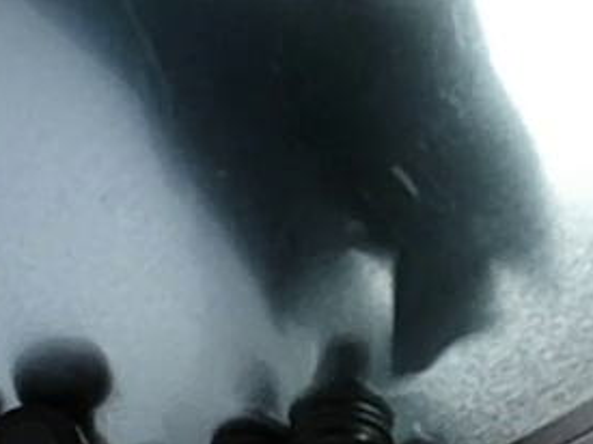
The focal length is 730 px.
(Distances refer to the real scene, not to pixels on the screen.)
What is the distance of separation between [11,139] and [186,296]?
0.112 feet

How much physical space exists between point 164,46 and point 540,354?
0.243ft

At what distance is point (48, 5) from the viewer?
0.083 metres

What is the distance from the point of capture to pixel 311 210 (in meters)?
0.098

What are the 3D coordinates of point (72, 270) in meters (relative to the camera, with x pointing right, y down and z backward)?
(-0.033, 0.007, -0.105)

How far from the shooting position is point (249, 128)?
3.61 inches

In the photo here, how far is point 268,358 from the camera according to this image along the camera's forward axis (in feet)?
0.371

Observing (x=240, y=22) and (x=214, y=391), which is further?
(x=214, y=391)

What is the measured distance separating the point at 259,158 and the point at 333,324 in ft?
0.097

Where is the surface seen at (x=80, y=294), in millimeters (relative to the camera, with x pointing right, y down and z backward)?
(-33, 11, -107)

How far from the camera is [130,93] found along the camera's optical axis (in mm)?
90

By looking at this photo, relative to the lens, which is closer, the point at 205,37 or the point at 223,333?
the point at 205,37

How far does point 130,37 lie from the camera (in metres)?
0.086

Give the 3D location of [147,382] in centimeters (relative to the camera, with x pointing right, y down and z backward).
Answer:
(-2.5, 2.7, -11.7)

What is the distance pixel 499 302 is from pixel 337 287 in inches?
0.96

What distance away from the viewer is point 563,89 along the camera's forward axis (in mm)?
87

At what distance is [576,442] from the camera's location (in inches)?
4.64

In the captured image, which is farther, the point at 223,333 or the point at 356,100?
the point at 223,333

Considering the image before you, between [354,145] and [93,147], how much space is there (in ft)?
0.113

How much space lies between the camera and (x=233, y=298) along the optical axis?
106mm
